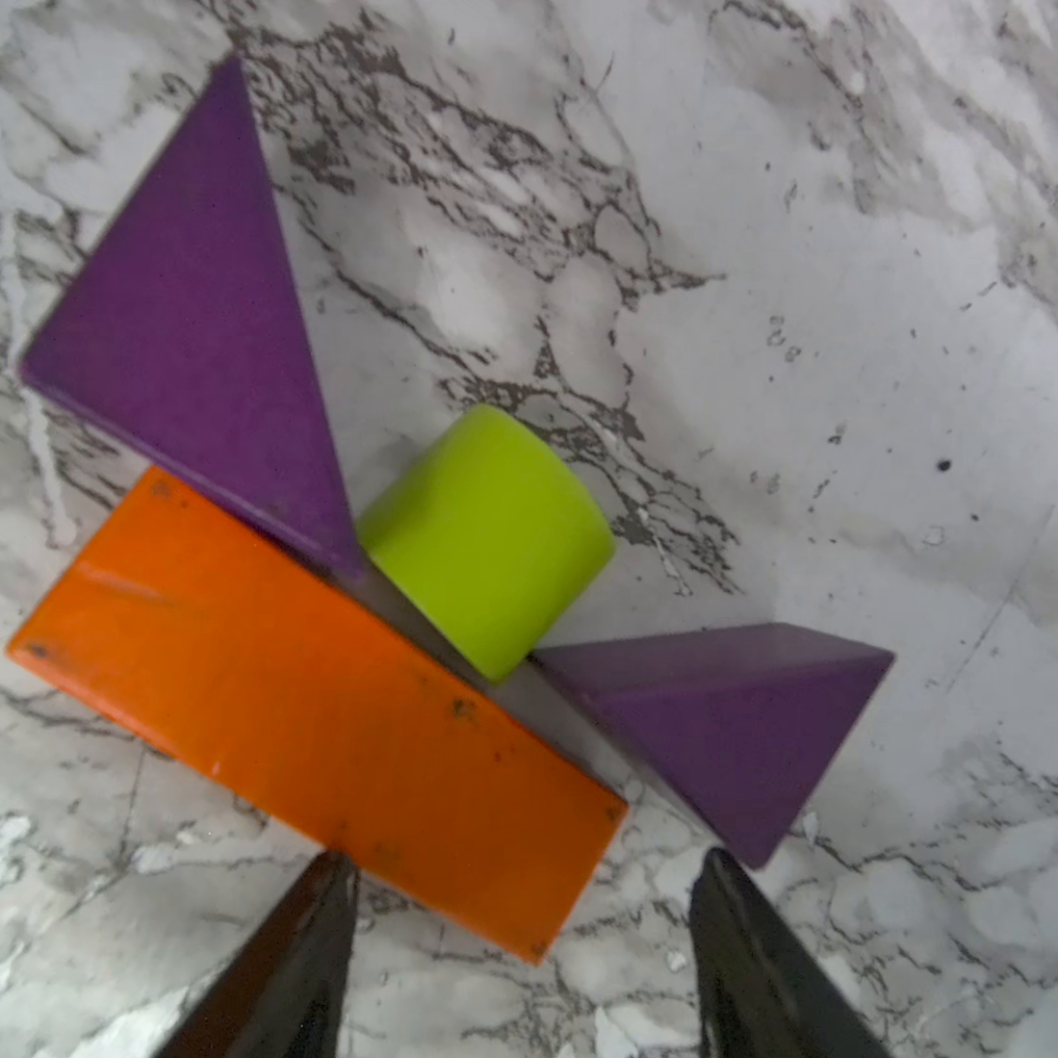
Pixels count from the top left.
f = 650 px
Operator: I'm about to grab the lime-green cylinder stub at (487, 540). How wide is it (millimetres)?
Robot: 30 mm
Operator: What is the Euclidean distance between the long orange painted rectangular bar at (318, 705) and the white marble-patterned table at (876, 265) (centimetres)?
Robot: 13.9 cm
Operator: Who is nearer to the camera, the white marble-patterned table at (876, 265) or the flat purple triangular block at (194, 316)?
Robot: the flat purple triangular block
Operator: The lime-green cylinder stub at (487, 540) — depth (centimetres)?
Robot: 9.7 cm
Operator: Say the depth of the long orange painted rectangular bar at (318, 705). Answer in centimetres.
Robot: 9.0 cm
